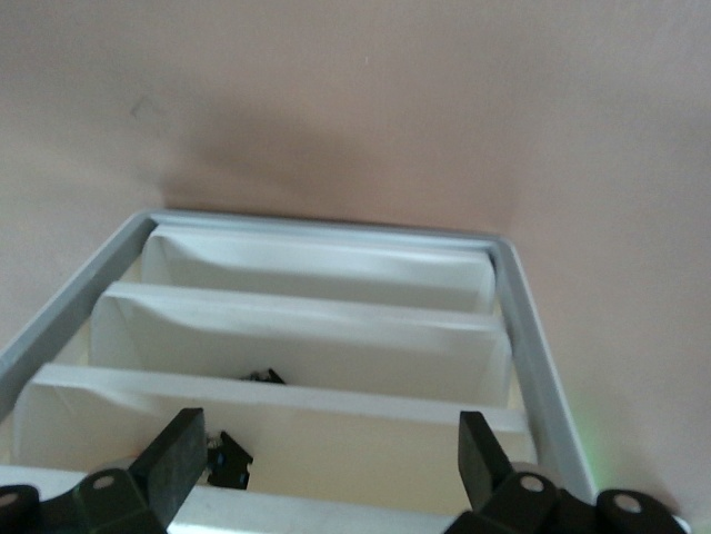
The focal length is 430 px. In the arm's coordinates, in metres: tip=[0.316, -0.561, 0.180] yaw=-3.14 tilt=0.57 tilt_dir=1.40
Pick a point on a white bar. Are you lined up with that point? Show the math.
White bar: pixel (258, 261)
Spot straight below the gripper: (370, 200)
Error right in the picture ≈ -0.084 m
Error up in the picture ≈ -0.044 m
Picture right, in the arm's axes = (cos(yaw), sin(yaw)) = (cos(-3.14), sin(-3.14)) = (-1.000, -0.002)
Picture up, in the arm's axes = (-sin(yaw), cos(yaw)) = (0.002, -1.000)
Move = error right * picture right + error up * picture up = -0.084 * (-1.000, -0.002) + (-0.044) * (0.002, -1.000) = (0.084, 0.044) m
New position = tip + move = (0.316, -0.561) + (0.084, 0.044) = (0.400, -0.517) m
Length of the move = sqrt(0.084^2 + 0.044^2) = 0.095 m
Lined up (within 0.02 m)? 0.095 >= 0.02, so no
